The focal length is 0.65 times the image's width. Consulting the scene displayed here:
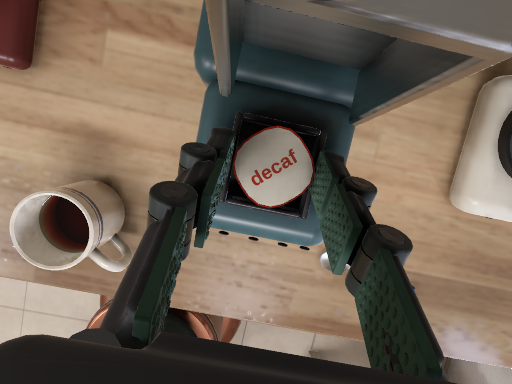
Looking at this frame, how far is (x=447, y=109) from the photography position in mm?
408

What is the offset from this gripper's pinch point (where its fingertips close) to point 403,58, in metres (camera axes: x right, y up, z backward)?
(0.043, 0.040, 0.050)

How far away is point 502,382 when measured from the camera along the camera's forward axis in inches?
47.73

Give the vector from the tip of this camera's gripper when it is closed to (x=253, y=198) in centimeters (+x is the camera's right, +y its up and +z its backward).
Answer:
(-1.1, -1.1, -1.5)

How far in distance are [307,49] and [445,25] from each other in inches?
3.63

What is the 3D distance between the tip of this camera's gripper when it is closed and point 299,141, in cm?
2.7

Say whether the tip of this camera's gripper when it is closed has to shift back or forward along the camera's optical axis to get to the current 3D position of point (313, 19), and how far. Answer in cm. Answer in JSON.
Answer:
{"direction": "back", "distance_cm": 4.1}

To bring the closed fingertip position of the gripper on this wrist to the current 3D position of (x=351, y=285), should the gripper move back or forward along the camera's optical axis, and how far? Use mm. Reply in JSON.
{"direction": "back", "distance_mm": 46}

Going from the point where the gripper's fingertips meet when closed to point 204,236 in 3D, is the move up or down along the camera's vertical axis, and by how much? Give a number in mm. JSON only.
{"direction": "down", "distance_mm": 24}

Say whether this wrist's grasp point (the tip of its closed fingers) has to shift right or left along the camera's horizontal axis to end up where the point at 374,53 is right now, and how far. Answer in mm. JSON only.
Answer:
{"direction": "right", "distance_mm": 42}

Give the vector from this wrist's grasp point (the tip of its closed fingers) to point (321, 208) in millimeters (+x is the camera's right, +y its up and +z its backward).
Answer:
(23, -16, 6)

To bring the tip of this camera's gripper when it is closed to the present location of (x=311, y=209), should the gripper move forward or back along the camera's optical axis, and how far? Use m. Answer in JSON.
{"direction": "forward", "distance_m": 0.044}

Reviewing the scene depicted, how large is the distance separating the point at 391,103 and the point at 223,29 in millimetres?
69

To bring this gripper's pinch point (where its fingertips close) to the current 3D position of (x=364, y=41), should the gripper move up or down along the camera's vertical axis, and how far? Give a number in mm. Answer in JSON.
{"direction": "up", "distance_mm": 54}

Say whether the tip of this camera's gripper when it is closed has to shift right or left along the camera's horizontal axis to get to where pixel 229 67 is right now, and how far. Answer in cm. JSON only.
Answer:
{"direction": "left", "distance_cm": 1.9}

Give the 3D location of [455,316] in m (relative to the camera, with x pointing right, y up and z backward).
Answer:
(0.266, -0.166, -0.449)

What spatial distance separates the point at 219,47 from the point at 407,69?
2.52 inches

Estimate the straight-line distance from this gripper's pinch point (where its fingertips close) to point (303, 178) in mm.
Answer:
22

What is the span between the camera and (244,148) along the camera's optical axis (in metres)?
0.18

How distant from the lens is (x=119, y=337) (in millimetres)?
70
